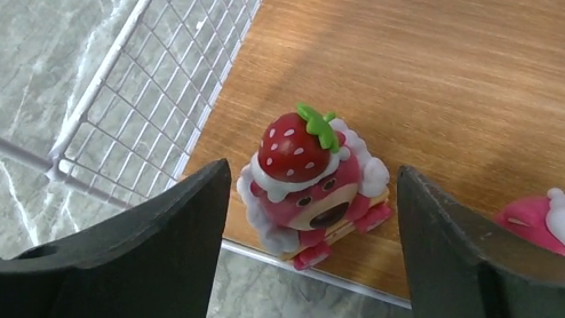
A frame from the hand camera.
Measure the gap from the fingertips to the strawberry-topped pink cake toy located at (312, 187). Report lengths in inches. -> 0.4 inches
